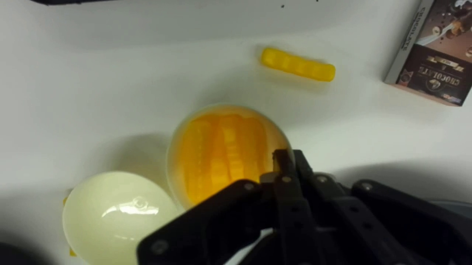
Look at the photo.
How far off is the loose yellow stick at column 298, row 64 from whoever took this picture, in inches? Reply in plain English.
The loose yellow stick at column 298, row 64 has a depth from the camera of 7.3 in.

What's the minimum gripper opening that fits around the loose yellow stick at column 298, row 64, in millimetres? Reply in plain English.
The width across the loose yellow stick at column 298, row 64 works out to 13 mm.

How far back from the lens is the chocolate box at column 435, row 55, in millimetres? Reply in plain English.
From where the picture was taken, the chocolate box at column 435, row 55 is about 174 mm away.

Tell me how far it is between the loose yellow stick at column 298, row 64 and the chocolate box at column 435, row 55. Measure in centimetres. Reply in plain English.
The vector from the loose yellow stick at column 298, row 64 to the chocolate box at column 435, row 55 has a length of 8.6 cm.

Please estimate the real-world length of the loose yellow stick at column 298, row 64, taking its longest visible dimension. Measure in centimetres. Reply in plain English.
Taking its longest dimension, the loose yellow stick at column 298, row 64 measures about 5.3 cm.

